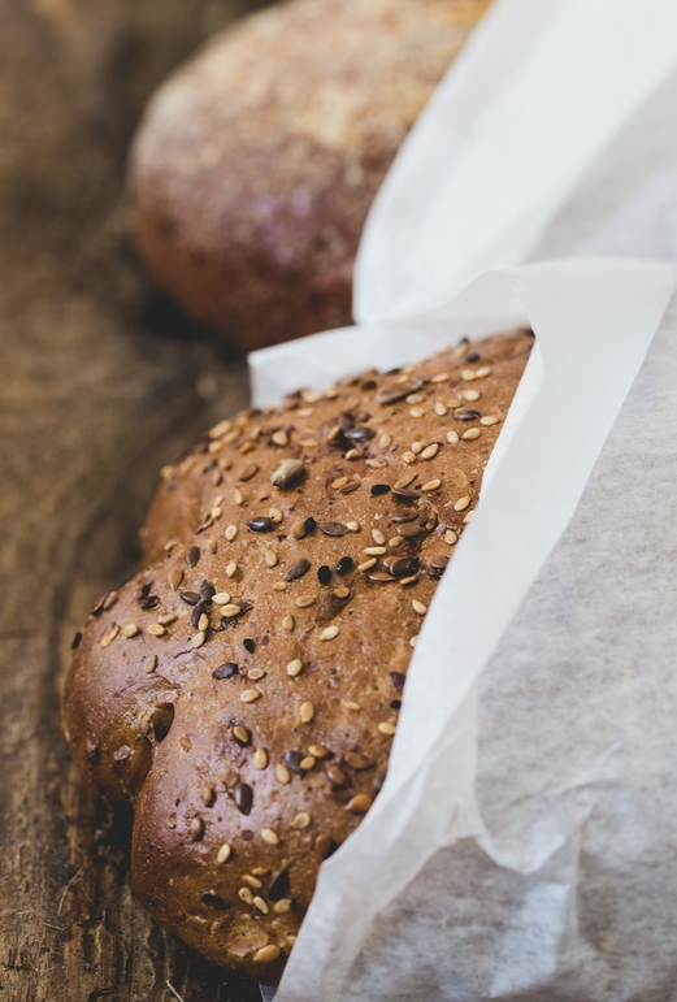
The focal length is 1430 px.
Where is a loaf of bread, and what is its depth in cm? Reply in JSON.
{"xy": [278, 637], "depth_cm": 25.5}
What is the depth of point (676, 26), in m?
0.32
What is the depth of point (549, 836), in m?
0.23
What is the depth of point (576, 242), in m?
0.34
